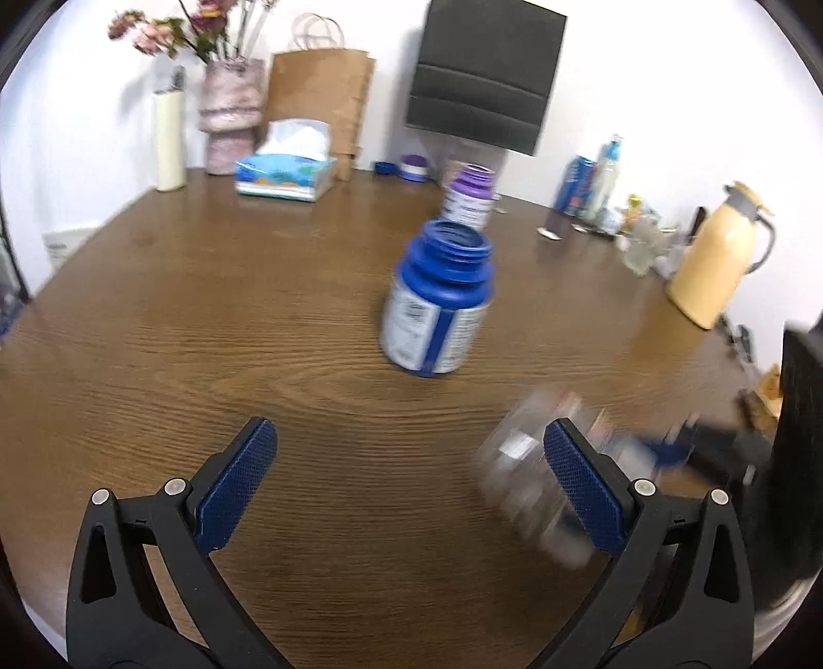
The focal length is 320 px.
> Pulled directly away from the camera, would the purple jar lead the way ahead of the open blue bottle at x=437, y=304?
yes
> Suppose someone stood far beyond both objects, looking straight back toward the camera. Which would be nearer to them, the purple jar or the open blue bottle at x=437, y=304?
the purple jar
